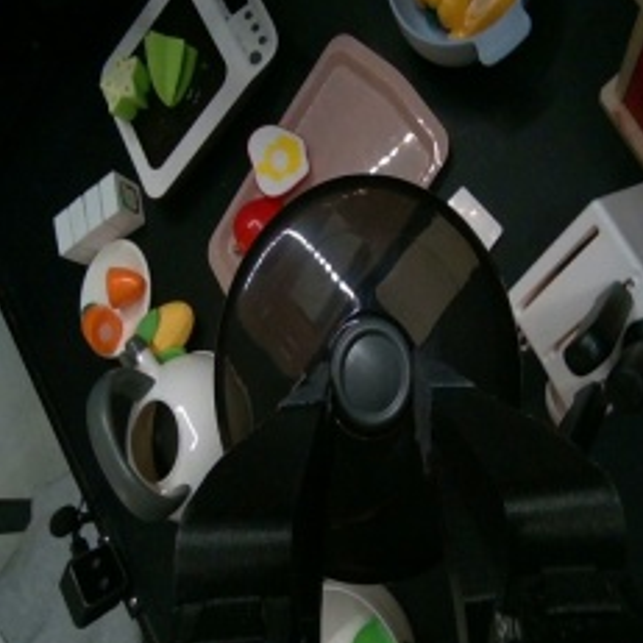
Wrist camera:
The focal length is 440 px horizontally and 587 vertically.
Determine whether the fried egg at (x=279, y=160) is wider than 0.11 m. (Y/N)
N

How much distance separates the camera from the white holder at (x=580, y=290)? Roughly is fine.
Seen from the camera, the white holder at (x=580, y=290) lies at a depth of 23 cm.

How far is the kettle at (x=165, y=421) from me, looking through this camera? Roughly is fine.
The kettle at (x=165, y=421) sits 38 cm from the camera.

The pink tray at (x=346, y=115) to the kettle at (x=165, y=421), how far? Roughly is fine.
Between the pink tray at (x=346, y=115) and the kettle at (x=165, y=421), the distance is 27 cm.

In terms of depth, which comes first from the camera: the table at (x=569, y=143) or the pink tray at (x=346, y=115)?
Depth-wise, of the table at (x=569, y=143) and the pink tray at (x=346, y=115), the nearer is the table.

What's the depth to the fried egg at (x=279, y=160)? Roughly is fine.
The fried egg at (x=279, y=160) is at a depth of 40 cm.

